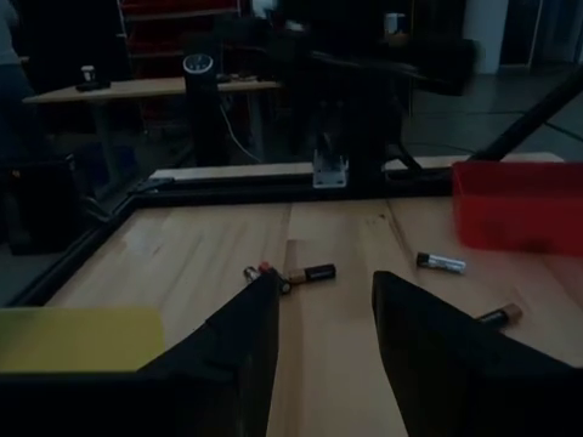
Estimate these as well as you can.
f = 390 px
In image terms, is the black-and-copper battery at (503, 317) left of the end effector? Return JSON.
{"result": false}
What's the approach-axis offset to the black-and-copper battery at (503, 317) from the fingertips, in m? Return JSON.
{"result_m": 0.189}
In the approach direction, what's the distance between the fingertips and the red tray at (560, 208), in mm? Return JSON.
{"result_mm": 288}
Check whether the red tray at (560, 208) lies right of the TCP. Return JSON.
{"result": true}
